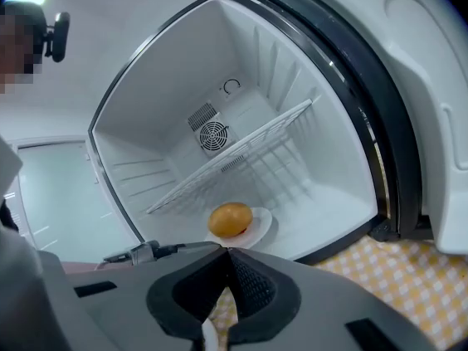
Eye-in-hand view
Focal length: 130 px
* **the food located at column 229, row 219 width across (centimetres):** 6
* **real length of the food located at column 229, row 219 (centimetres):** 9
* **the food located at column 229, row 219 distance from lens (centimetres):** 22
